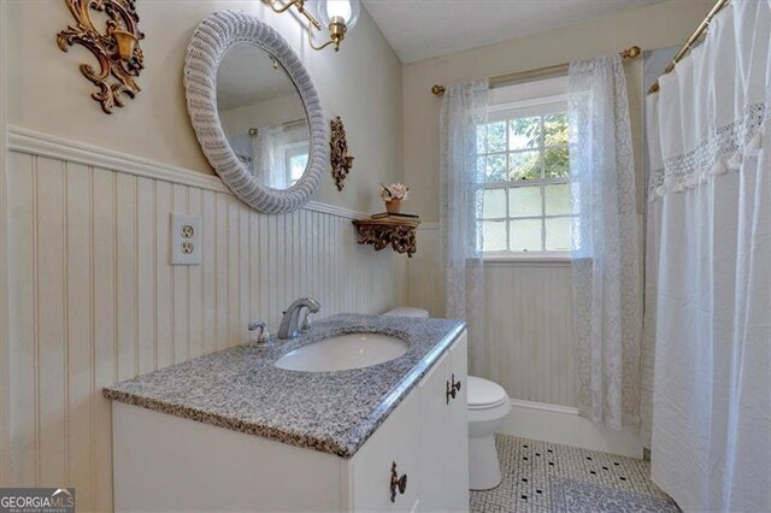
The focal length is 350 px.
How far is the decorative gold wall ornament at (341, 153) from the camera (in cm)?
153.7
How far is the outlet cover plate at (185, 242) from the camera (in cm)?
85.9
